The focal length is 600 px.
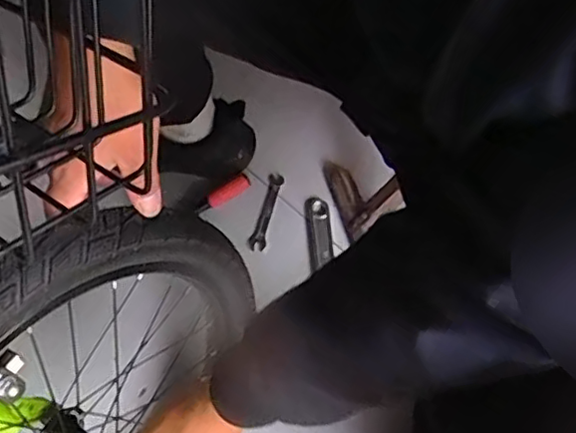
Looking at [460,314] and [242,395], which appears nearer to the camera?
[460,314]

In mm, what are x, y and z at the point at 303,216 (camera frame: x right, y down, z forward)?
(22, 1, 863)

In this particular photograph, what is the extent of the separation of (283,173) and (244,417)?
49.4cm

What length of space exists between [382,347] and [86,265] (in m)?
0.220

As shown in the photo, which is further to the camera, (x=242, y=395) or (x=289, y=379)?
(x=242, y=395)

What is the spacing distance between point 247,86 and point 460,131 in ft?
2.061

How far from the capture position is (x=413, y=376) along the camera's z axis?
334 millimetres

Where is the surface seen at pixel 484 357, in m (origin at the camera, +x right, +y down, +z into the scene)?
(0.102, 0.073, 0.312)

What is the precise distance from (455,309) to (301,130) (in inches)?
24.20

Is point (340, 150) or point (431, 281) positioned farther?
point (340, 150)

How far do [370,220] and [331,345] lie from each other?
18.94 inches

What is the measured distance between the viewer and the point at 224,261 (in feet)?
1.862

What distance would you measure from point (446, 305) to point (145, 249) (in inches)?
9.85

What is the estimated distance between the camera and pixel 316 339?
1.229 feet

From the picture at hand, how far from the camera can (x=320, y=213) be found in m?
0.862

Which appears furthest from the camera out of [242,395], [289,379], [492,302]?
[242,395]

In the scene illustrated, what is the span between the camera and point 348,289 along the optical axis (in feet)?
1.248

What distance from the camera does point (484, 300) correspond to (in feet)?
0.979

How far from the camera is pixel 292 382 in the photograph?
14.86 inches

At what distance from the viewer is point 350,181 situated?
33.84 inches

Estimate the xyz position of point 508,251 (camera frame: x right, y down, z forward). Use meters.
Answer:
(0.107, 0.017, 0.292)

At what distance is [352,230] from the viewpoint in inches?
33.06

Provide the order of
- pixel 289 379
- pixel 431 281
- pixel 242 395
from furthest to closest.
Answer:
pixel 242 395 > pixel 289 379 > pixel 431 281
